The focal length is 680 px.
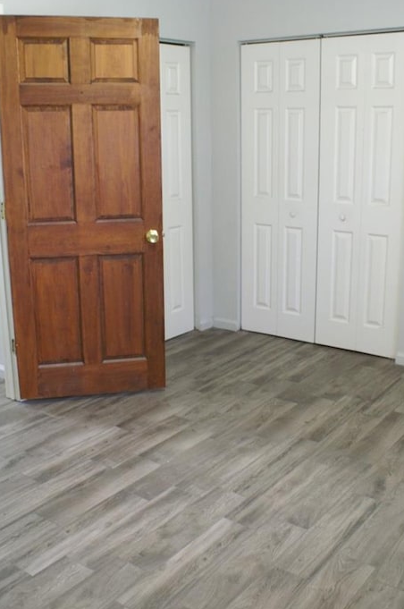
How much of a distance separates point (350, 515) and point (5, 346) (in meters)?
2.07

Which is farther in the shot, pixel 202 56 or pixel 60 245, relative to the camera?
pixel 202 56

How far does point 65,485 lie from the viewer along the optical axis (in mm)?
2898

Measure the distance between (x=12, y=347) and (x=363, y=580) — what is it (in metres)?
2.24

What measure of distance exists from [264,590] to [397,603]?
421mm

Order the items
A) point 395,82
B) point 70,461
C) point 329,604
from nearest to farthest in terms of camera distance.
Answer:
point 329,604 < point 70,461 < point 395,82

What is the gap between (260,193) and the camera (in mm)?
4681

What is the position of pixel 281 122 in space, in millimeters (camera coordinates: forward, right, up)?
(4444, 525, 1196)

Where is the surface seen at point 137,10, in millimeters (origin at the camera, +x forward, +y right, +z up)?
(4084, -391, 1774)

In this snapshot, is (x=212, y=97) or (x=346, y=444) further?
(x=212, y=97)

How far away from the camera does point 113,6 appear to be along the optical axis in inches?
155

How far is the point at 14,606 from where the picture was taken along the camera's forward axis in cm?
219

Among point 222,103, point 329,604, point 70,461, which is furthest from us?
point 222,103

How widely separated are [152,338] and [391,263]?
61.0 inches

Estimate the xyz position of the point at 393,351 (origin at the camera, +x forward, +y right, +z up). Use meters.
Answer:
(4.28, 1.20, -0.29)

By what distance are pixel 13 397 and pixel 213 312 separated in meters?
1.78

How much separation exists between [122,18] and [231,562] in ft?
8.65

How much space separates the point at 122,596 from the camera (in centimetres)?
223

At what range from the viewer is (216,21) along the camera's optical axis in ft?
15.0

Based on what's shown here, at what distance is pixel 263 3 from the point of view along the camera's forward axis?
4.33m

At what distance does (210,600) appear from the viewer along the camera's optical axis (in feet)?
7.23

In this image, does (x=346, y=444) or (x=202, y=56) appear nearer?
(x=346, y=444)

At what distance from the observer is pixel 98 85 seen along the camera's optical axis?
3.47 m
